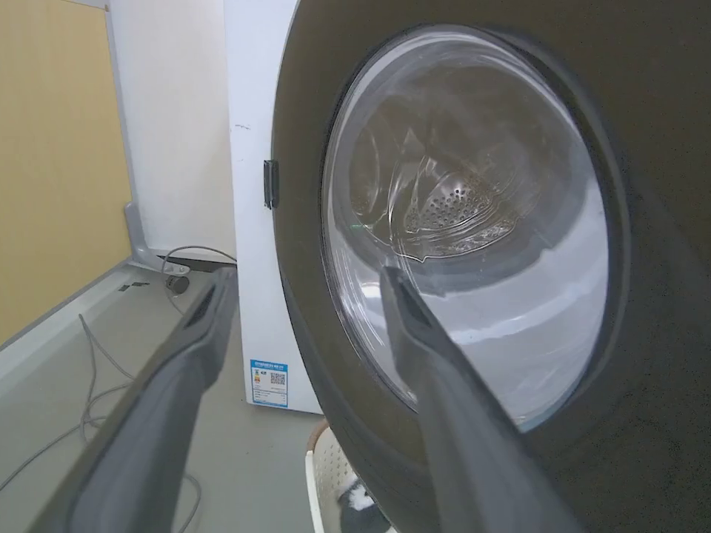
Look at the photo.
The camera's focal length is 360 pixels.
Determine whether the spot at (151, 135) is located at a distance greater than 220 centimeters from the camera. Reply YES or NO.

NO

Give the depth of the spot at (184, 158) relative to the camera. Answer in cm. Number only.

100.8

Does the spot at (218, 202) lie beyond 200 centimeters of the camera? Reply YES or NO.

NO

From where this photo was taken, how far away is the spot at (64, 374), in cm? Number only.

75.0

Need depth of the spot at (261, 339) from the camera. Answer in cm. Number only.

61.2

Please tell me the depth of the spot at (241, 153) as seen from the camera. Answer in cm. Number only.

46.7

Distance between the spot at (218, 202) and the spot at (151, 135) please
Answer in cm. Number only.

26.8

